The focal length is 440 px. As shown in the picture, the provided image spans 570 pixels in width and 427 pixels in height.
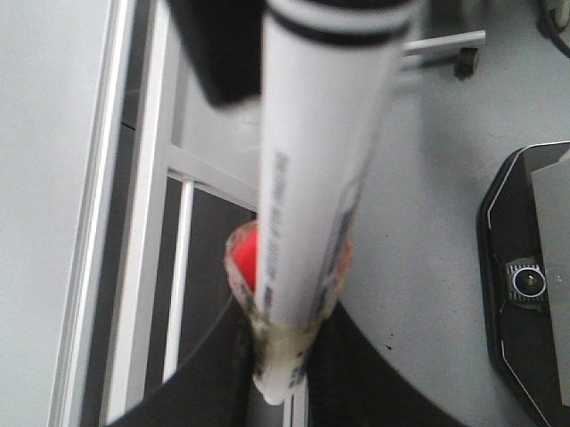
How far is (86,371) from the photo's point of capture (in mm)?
264

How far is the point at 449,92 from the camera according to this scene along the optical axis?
1.05 meters

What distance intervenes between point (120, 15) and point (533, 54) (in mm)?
990

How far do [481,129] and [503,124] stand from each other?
0.05 metres

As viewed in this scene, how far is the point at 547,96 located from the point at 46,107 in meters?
1.03

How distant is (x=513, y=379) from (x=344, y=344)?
878mm

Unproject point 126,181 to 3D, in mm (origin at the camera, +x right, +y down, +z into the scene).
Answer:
(-113, -10, 314)

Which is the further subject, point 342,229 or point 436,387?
point 436,387

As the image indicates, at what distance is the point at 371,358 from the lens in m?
0.08

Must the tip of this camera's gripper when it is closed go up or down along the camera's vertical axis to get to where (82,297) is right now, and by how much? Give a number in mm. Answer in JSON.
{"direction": "down", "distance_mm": 28}

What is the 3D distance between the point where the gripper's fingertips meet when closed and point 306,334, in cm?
2.6

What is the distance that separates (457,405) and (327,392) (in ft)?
3.19

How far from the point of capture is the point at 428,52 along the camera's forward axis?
1021 mm

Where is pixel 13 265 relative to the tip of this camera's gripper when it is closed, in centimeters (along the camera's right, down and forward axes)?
(-14.0, 0.3, 11.2)

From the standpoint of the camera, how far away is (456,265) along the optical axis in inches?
37.89

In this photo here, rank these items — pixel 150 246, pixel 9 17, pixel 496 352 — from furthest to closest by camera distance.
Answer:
pixel 496 352
pixel 150 246
pixel 9 17

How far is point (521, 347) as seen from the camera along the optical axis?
2.603 ft

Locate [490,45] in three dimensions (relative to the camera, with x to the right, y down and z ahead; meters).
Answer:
(0.480, -0.352, 1.040)

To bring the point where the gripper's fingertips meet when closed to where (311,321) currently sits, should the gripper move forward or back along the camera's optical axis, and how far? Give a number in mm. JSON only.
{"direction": "back", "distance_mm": 29}

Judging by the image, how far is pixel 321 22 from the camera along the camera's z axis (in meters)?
0.04

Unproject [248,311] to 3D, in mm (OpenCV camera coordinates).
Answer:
(-8, 25, 94)

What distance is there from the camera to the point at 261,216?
69mm

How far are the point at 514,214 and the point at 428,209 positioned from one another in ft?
0.64

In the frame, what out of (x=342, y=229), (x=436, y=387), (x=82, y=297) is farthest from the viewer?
(x=436, y=387)

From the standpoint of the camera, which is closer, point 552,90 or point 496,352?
point 496,352

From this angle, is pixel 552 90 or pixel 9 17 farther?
pixel 552 90

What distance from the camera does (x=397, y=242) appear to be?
1.02 metres
